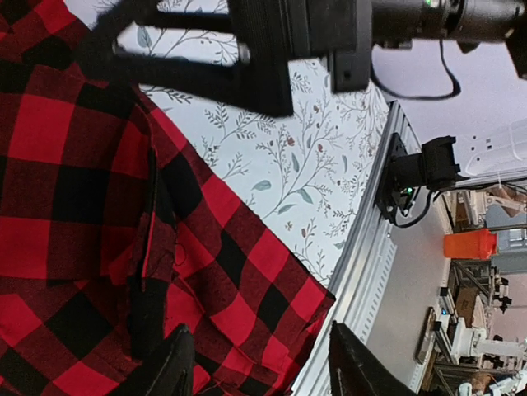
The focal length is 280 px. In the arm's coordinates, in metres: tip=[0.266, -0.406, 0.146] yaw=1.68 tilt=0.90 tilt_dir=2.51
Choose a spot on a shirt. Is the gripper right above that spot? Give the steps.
Shirt: pixel (83, 207)
Where the gripper would land: (148, 286)
Gap right in the picture ≈ -0.051 m
Gap up in the picture ≈ 0.056 m
Picture right, in the arm's axes = (cos(yaw), sin(yaw)) = (cos(1.68), sin(1.68)) = (-0.109, 0.994)
Picture up, in the arm's axes = (-sin(yaw), cos(yaw)) = (-0.994, -0.109)
Move = gap right × picture right + gap up × picture up = -0.051 × (-0.109, 0.994) + 0.056 × (-0.994, -0.109) = (-0.050, -0.057) m
Goal = tip + move = (0.266, -0.406) + (-0.050, -0.057) = (0.216, -0.463) m
Distance to move = √((-0.050)² + (-0.057)²) = 0.076 m
Lined up (within 0.02 m)? 0.076 ≥ 0.02, so no
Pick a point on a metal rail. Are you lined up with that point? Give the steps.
Metal rail: pixel (370, 273)
Where the gripper would land: (148, 286)
Gap right in the picture ≈ 0.342 m
Gap up in the picture ≈ -0.016 m (measured parallel to the ground, though from here the point appears above the landing spot)
Picture right, in the arm's axes = (cos(yaw), sin(yaw)) = (cos(1.68), sin(1.68)) = (-0.109, 0.994)
Picture up, in the arm's axes = (-sin(yaw), cos(yaw)) = (-0.994, -0.109)
Move = gap right × picture right + gap up × picture up = 0.342 × (-0.109, 0.994) + (-0.016) × (-0.994, -0.109) = (-0.021, 0.342) m
Goal = tip + move = (0.266, -0.406) + (-0.021, 0.342) = (0.245, -0.064) m
Distance to move = √((-0.021)² + 0.342²) = 0.343 m
Lined up (within 0.02 m)? 0.343 ≥ 0.02, so no
